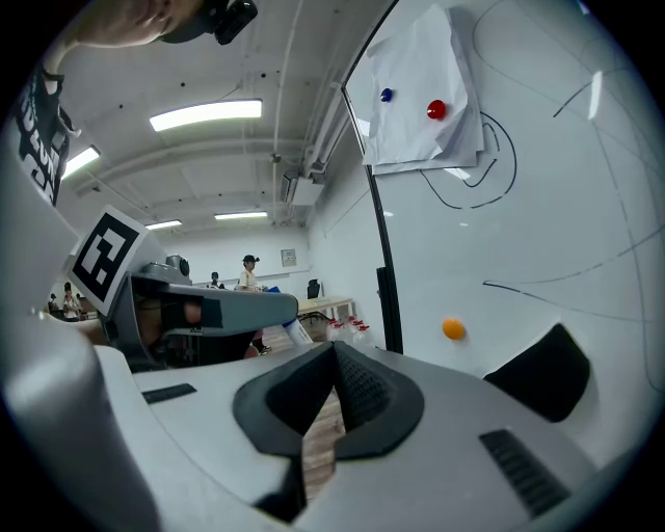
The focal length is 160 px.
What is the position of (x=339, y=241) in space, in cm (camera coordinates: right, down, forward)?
(8.6, -43.1, 282.0)

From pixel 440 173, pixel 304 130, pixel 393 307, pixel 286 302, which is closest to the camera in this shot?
pixel 286 302

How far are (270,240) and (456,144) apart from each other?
481.2 cm

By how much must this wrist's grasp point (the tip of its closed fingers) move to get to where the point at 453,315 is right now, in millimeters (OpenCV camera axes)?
(165, 14, 68)

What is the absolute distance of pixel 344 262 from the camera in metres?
2.725

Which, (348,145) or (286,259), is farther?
(286,259)

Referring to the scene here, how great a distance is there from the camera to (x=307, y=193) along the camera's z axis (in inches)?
115.04

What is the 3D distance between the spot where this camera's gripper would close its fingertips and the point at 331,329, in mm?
2091

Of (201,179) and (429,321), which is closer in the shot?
(429,321)

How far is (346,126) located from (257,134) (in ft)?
5.091

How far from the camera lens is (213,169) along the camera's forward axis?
91.83 inches

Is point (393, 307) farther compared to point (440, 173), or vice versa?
point (393, 307)

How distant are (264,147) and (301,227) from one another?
8.906ft

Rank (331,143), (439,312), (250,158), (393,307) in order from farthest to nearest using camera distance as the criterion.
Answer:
1. (250,158)
2. (331,143)
3. (393,307)
4. (439,312)

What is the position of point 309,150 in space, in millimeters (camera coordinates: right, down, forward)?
(-379, -1722, 2020)

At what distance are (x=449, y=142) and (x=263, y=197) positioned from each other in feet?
13.964

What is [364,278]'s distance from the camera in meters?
2.172

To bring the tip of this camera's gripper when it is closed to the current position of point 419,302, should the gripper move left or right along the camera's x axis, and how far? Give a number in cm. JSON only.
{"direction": "right", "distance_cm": 14.3}

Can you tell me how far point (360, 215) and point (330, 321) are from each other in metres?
1.573

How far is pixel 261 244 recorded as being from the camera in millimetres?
4360

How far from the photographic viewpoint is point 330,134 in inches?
63.53

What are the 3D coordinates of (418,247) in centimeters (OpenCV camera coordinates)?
(12.9, -2.7, 22.4)

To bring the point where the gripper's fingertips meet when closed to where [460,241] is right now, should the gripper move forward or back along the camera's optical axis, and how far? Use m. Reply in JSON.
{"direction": "forward", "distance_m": 0.054}

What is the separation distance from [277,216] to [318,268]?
1963 millimetres

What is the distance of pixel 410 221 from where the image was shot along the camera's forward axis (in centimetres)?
23.1

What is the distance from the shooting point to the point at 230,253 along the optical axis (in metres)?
4.099

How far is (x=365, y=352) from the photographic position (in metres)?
0.087
